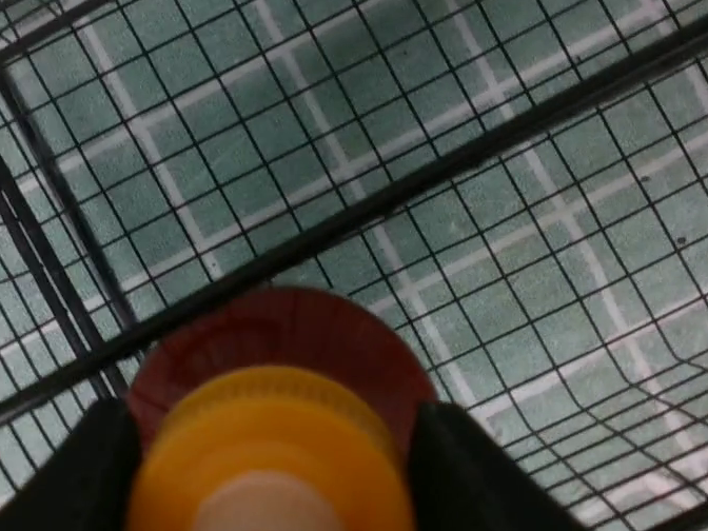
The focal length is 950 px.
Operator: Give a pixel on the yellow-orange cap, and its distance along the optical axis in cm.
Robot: x=272, y=477, 8.8 centimetres
